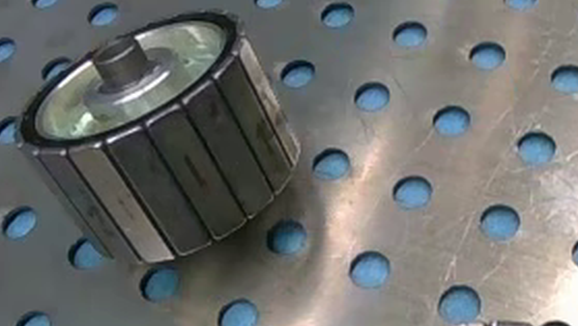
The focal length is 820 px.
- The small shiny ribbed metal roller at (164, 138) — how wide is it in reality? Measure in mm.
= 33
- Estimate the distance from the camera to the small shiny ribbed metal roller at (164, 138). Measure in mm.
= 110
